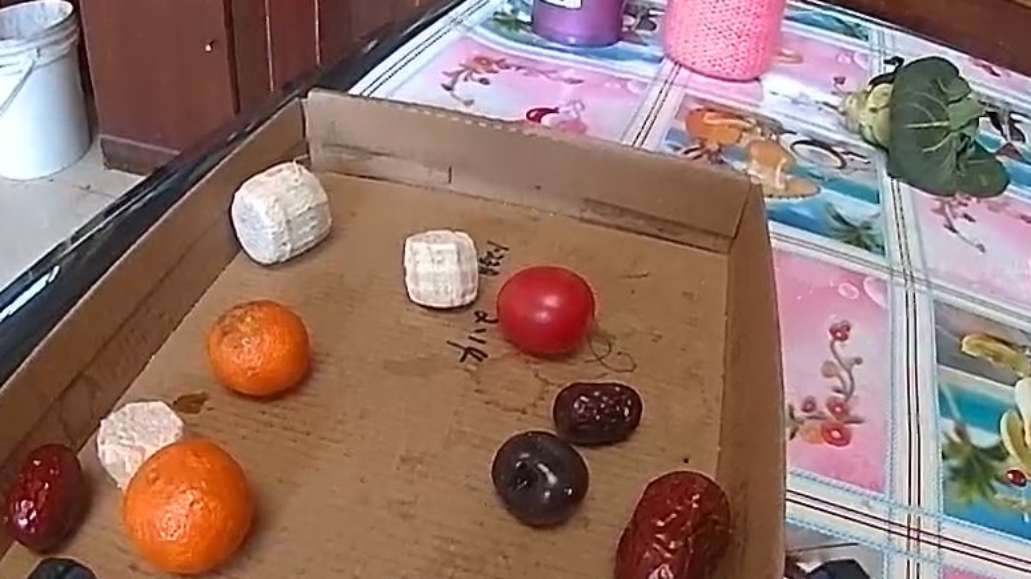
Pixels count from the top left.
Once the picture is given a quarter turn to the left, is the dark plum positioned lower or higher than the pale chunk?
Higher.
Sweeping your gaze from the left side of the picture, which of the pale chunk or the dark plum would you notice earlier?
The pale chunk.
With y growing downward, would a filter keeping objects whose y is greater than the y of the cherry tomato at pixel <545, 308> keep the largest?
Yes.
